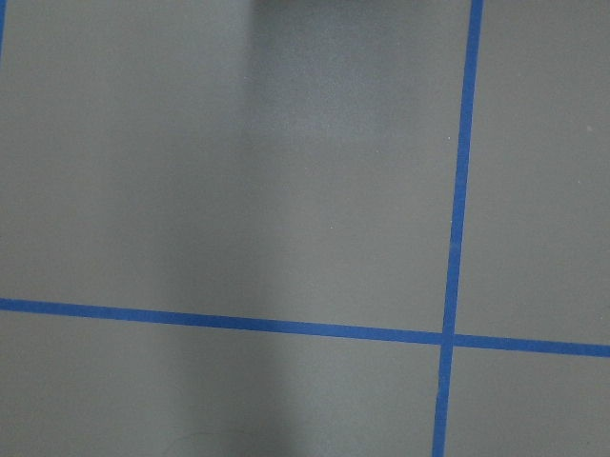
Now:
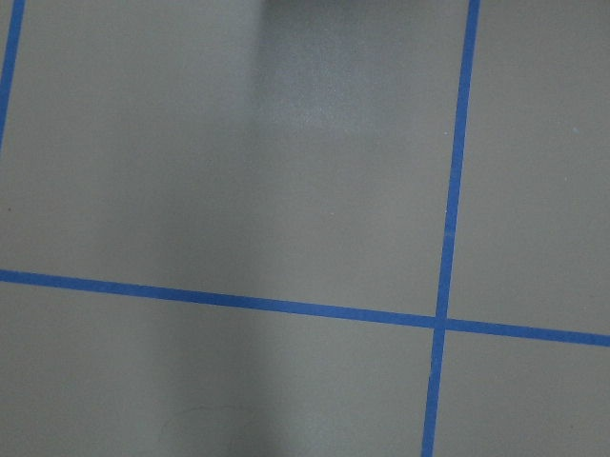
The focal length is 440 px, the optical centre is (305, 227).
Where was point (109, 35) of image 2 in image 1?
[90, 47]
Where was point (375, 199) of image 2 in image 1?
[376, 211]
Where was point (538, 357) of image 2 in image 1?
[551, 371]
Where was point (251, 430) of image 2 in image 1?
[254, 454]
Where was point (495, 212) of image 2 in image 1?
[503, 221]
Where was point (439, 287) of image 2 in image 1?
[446, 301]
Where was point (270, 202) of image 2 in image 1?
[266, 218]
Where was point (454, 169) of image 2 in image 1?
[459, 177]
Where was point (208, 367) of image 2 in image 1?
[208, 391]
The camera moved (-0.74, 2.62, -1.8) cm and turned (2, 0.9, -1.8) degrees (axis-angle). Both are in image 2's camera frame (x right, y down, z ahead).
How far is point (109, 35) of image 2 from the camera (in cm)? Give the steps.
Match in image 1: (90, 47)
Lens distortion: small
Corrected for the turn = (90, 47) rotated by (-2, -0.9, 1.8) degrees = (90, 57)
Shift in y = 57 − 35 = 22 px
Pixels from centre = 57 − 227 = -170 px
Depth = (focal length × move down − pixels from centre × move ahead) ÷ shift = (440 × 2.62 − (-170) × (-1.8)) ÷ 22 = (1152.8 − 306) ÷ 22 = 846.8 ÷ 22 = 38.5 cm
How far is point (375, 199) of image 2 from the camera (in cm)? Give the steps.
Match in image 1: (376, 211)
Lens distortion: small
Corrected for the turn = (376, 211) rotated by (-2, -0.9, 1.8) degrees = (369, 229)
Shift in y = 229 − 199 = 30 px
Pixels from centre = 229 − 227 = 2 px
Depth = (focal length × move down − pixels from centre × move ahead) ÷ shift = (440 × 2.62 − 2 × (-1.8)) ÷ 30 = (1152.8 − (-3.6)) ÷ 30 = 1156.4 ÷ 30 = 38.5 cm
